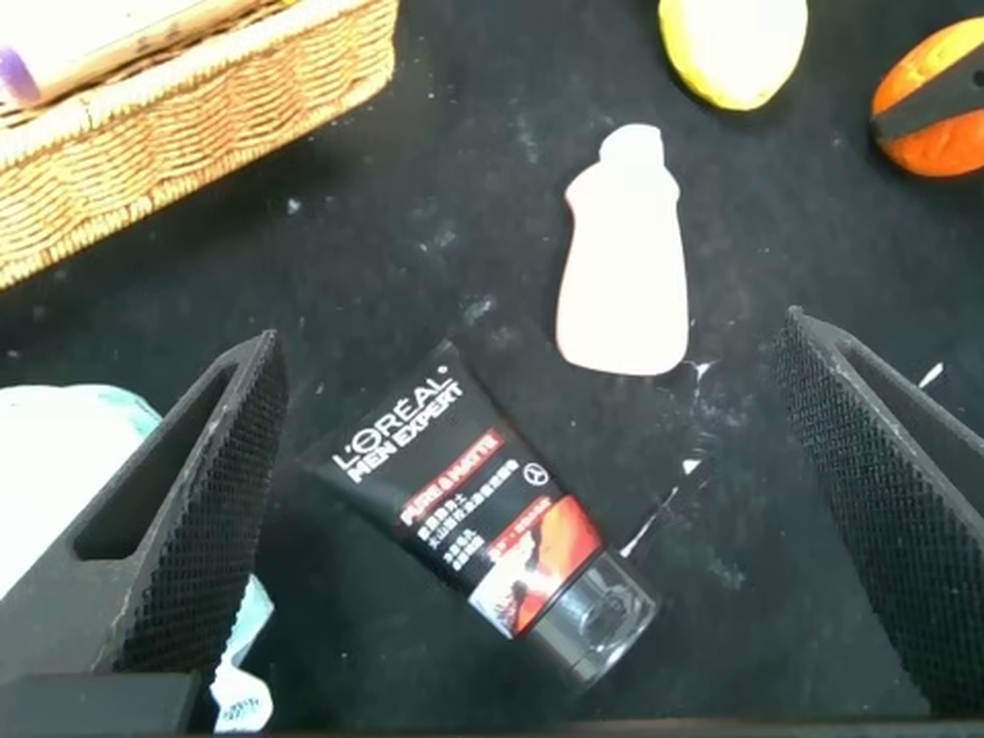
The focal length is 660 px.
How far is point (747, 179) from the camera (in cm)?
33.9
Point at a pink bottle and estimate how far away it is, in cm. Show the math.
Position in the image: (628, 288)
Edges: (568, 250), (683, 250)
Size in pixels = 683 - 568 = 115 px
True size ≈ 5.1 cm
Depth = focal length * true size / size in pixels = 660 * 5.1 / 115 = 29.3 cm
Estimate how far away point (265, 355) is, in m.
0.111
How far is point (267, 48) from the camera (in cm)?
22.7
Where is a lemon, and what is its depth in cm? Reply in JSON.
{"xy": [732, 42], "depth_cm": 31.1}
